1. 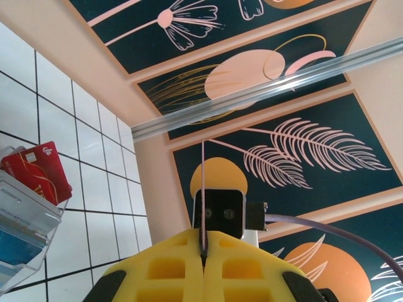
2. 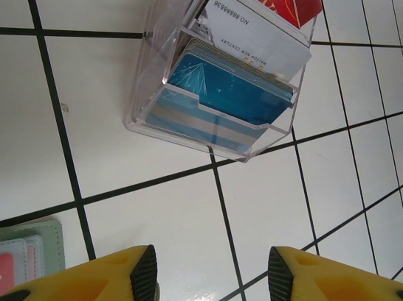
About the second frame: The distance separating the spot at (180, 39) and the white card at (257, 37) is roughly 53 mm.
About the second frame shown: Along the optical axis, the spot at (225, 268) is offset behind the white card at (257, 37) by 38 mm.
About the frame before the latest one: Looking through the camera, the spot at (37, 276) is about 323 mm away.
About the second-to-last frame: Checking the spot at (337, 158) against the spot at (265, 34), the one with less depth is the spot at (265, 34).
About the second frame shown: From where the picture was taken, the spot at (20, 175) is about 155 mm away.
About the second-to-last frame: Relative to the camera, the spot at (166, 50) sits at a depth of 570 mm.
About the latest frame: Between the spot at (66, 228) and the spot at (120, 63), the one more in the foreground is the spot at (66, 228).
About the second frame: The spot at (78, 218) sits 168 mm from the camera.
